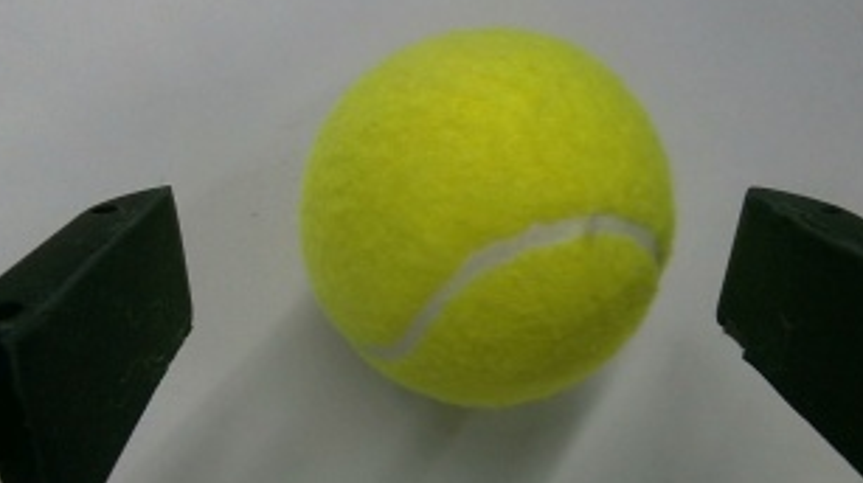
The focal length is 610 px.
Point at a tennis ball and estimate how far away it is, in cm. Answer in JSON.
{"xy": [487, 192], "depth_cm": 8.2}
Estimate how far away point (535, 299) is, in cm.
8.5
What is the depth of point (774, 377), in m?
0.085
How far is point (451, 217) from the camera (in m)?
0.082
